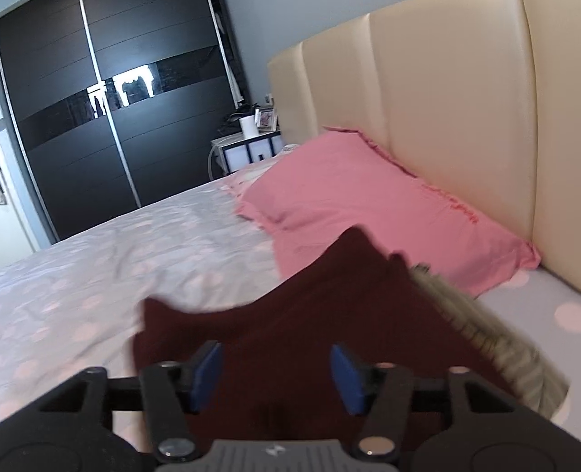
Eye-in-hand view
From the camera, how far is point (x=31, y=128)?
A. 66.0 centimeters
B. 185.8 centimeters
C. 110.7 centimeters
B.
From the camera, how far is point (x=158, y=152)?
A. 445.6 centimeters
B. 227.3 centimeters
B.
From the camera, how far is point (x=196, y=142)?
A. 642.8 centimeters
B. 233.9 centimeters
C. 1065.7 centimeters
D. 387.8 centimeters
B.
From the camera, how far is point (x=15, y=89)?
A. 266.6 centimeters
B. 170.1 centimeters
B.
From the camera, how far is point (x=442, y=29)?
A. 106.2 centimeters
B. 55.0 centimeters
B.
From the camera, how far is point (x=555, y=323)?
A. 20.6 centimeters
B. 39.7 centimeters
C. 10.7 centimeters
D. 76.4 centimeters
B.
